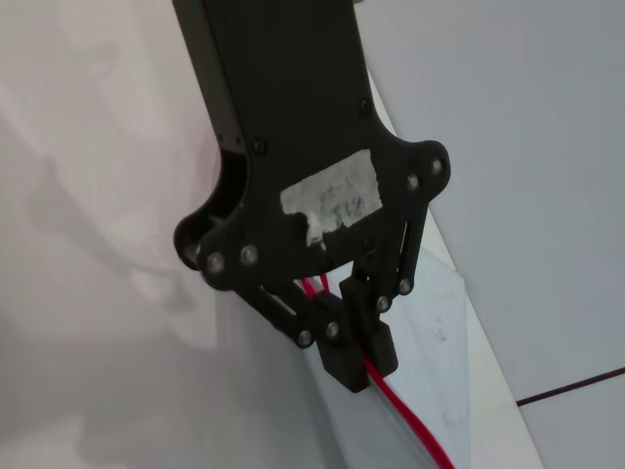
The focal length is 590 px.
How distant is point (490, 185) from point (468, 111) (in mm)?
62

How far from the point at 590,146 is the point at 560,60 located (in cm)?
6.5

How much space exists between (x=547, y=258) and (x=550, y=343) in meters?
0.060

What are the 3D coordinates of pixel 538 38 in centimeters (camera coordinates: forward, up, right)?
(42.5, 14.1, 15.6)

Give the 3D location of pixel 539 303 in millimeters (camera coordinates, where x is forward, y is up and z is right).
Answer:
(428, -49, 158)

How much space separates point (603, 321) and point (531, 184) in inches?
4.19

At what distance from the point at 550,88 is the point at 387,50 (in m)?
0.154

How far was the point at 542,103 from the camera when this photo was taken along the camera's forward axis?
0.425m

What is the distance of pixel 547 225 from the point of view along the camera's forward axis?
0.423m

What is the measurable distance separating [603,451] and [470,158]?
227mm

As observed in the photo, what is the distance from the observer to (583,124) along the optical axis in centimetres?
40.4

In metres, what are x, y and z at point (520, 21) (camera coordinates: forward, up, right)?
(0.434, 0.155, 0.147)

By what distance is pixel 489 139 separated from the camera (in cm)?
45.4

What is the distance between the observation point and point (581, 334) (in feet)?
1.338

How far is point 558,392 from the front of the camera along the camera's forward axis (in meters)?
0.422

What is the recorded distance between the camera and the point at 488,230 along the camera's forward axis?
1.494 feet

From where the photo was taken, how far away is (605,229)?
395mm

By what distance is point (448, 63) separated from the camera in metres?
0.477
